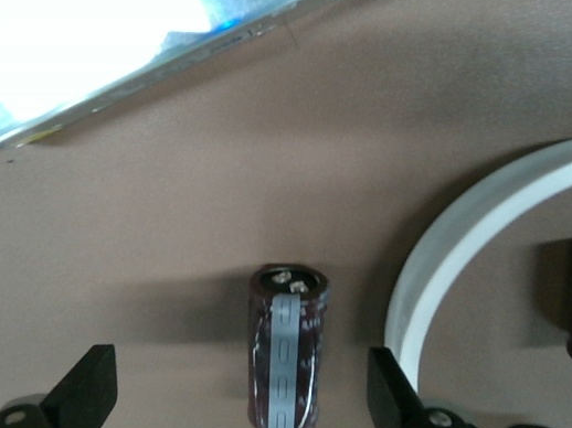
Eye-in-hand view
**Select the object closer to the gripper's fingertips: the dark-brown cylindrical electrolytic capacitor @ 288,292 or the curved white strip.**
the dark-brown cylindrical electrolytic capacitor

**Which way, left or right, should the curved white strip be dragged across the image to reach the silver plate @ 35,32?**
left

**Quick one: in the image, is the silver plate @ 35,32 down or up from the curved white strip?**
up

